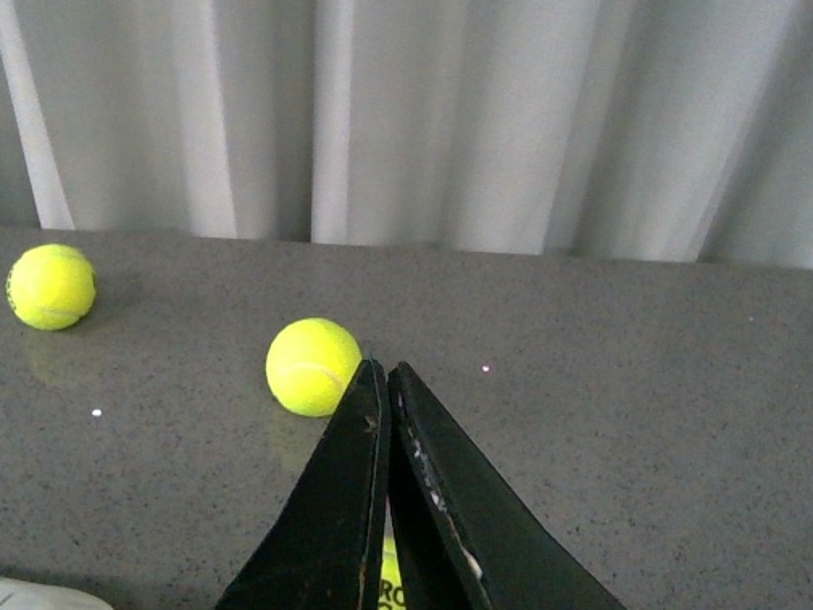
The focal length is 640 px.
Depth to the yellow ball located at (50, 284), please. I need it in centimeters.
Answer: 50.0 centimeters
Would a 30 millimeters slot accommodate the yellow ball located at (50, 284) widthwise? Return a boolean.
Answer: false
